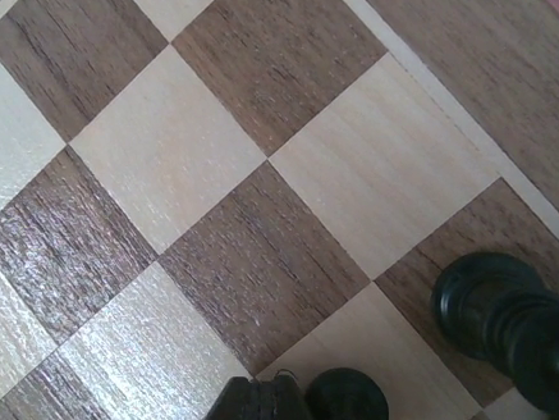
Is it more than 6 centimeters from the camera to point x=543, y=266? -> yes
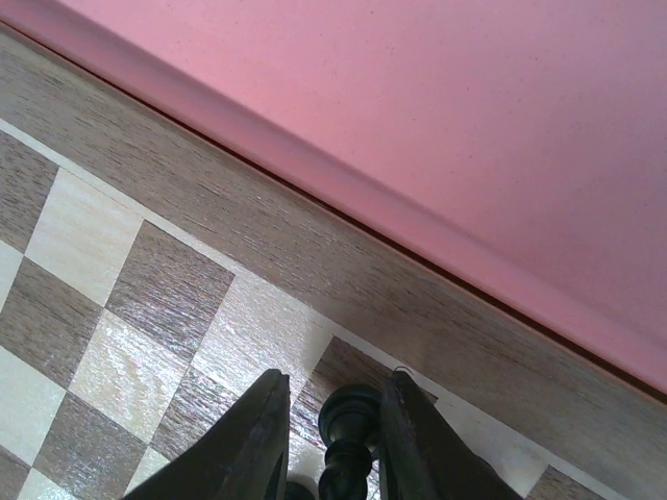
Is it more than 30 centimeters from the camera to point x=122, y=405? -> no
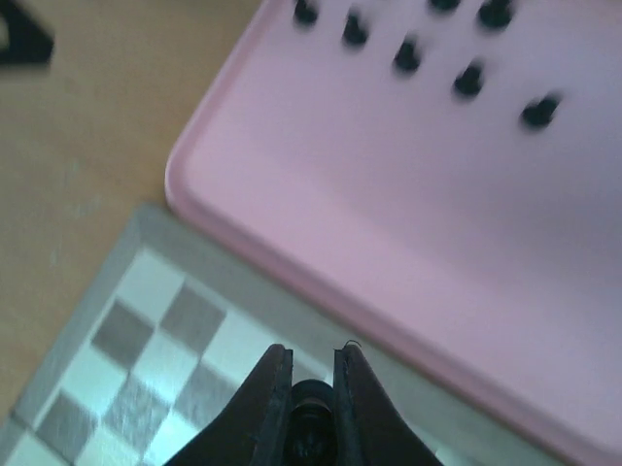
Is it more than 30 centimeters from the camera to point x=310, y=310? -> no
